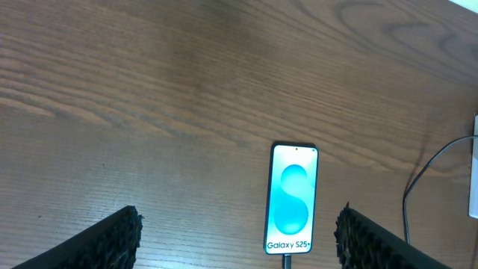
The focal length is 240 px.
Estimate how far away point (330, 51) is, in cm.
38.8
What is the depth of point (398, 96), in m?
0.429
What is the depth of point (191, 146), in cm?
31.9
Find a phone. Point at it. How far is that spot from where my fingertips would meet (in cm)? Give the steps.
Where the fingertips would meet: pixel (238, 220), depth ≈ 9.5 cm
Phone: pixel (294, 156), depth ≈ 35.4 cm
Forward = object depth − fingertip depth = 35.4 − 9.5 = 25.9 cm
Right of the fingertips ≈ 7.9 cm
Down from the fingertips ≈ -0.2 cm
Distance = √(forward² + right² + down²) = √(25.9² + 7.9² + (-0.2)²) = 27.1 cm
